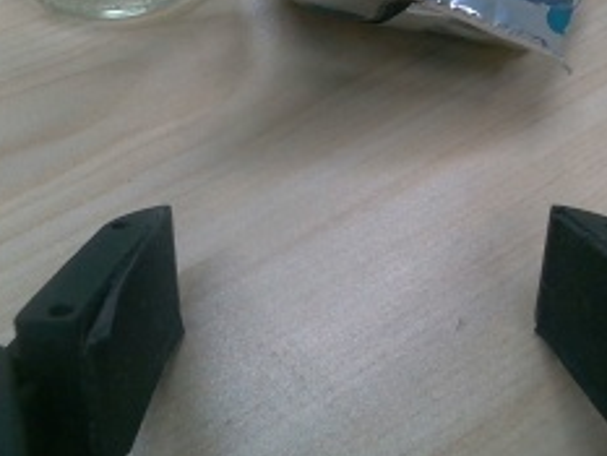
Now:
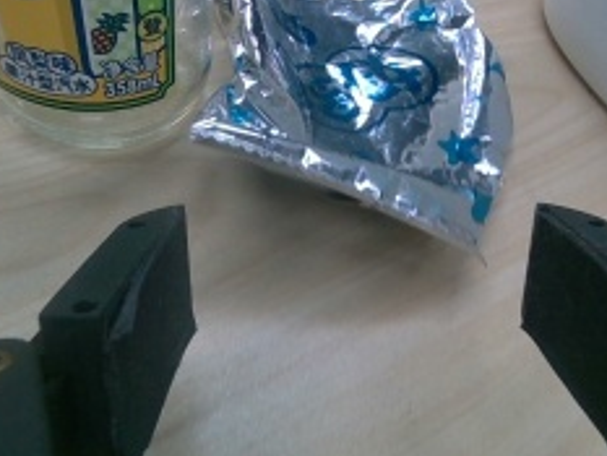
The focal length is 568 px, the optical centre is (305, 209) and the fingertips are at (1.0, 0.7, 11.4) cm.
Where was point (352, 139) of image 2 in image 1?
out of view
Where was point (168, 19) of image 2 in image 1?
out of view
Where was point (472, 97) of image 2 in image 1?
out of view
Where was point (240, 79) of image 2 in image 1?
out of view
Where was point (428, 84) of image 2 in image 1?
out of view
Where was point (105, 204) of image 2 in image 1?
[133, 70]
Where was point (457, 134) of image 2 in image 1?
out of view
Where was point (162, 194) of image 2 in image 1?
[192, 55]
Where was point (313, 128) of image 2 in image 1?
out of view
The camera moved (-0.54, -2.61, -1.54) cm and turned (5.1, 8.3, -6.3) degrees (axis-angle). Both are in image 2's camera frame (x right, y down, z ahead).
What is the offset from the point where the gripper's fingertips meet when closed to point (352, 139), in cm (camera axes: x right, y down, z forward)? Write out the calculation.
Match in image 1: out of view, so can't triangulate
Depth ~ 16.9 cm
Right of the camera = (x - centre x) * depth / focal length = (352 - 305) * 16.9 / 568 = 1.4 cm
Down from the camera = (y - centre y) * depth / focal length = (139 - 209) * 16.9 / 568 = -2.1 cm
Offset = (right, down, depth) - fingertips = (1.4, -2.1, 16.9) - (1.0, 0.7, 11.4) = (0.4, -2.8, 5.5) cm
If I closed now, would that point be between the fingertips? no
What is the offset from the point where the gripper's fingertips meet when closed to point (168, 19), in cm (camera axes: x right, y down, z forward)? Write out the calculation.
Match in image 1: out of view, so can't triangulate
Depth ~ 12.7 cm
Right of the camera = (x - centre x) * depth / focal length = (168 - 305) * 12.7 / 568 = -3.1 cm
Down from the camera = (y - centre y) * depth / focal length = (19 - 209) * 12.7 / 568 = -4.2 cm
Offset = (right, down, depth) - fingertips = (-3.1, -4.2, 12.7) - (1.0, 0.7, 11.4) = (-4.1, -4.9, 1.3) cm
If I closed now, would that point be between the fingertips? no
